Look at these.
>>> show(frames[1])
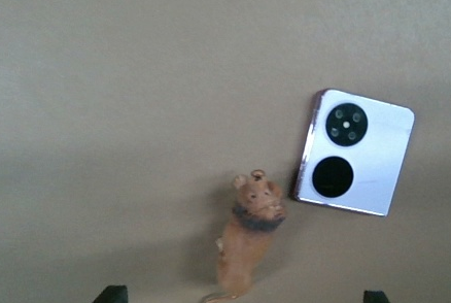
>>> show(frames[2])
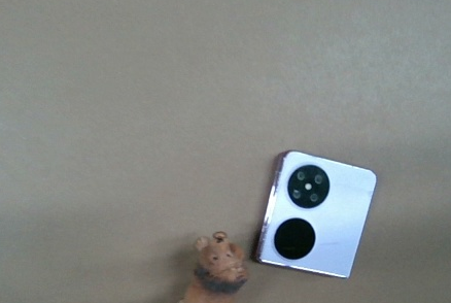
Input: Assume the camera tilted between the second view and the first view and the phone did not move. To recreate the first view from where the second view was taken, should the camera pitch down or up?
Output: down
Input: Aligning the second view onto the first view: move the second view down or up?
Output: up
